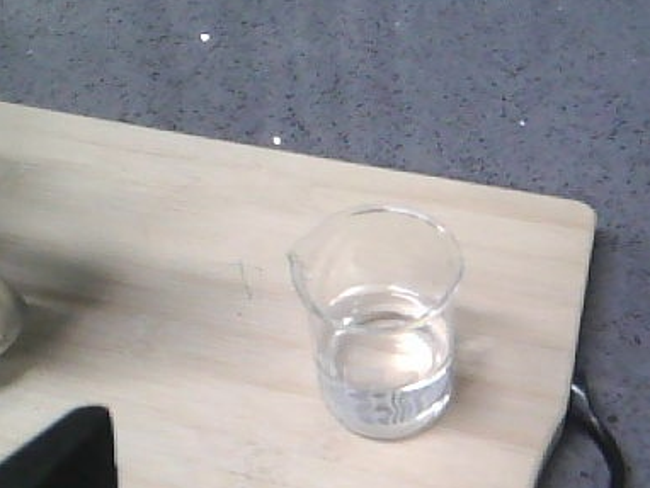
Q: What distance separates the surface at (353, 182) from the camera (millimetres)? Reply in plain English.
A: The camera is separated from the surface at (353, 182) by 347 mm.
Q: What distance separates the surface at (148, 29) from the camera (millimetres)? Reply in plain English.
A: The camera is separated from the surface at (148, 29) by 479 mm.
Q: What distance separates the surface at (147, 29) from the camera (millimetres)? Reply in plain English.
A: The camera is separated from the surface at (147, 29) by 479 mm.
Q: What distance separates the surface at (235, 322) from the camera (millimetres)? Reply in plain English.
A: The camera is separated from the surface at (235, 322) by 302 mm.
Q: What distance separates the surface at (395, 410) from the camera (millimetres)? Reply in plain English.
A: The camera is separated from the surface at (395, 410) by 254 mm.
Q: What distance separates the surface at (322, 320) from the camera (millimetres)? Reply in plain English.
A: The camera is separated from the surface at (322, 320) by 229 mm.
